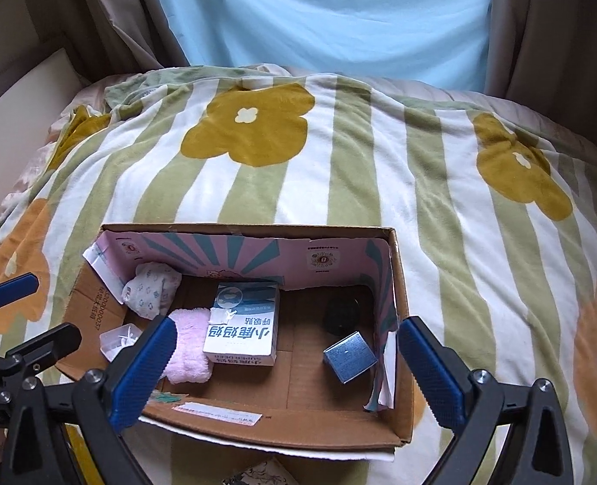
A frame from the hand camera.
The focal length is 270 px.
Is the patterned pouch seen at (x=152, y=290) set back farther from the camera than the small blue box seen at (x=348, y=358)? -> yes
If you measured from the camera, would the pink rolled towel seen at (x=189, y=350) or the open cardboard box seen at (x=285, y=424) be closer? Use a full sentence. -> Checking the pink rolled towel seen at (x=189, y=350) against the open cardboard box seen at (x=285, y=424), the one with less depth is the open cardboard box.
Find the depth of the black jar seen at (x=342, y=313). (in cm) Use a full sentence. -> The range from the camera to the black jar seen at (x=342, y=313) is 25.7 centimetres.
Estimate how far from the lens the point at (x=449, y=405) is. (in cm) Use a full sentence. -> From the lens, the point at (x=449, y=405) is about 6.2 centimetres away.
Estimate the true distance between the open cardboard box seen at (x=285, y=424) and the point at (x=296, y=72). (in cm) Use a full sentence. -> The open cardboard box seen at (x=285, y=424) and the point at (x=296, y=72) are 70.1 centimetres apart.
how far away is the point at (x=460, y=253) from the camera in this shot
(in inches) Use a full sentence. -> The point at (x=460, y=253) sits 12.2 inches from the camera.
